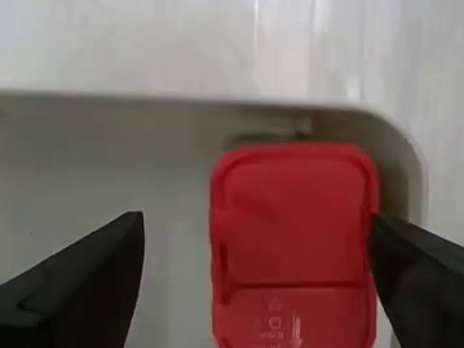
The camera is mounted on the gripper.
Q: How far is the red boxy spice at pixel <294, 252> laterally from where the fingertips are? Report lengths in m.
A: right: 0.009
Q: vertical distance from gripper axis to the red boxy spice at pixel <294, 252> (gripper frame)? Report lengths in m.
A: down: 0.005
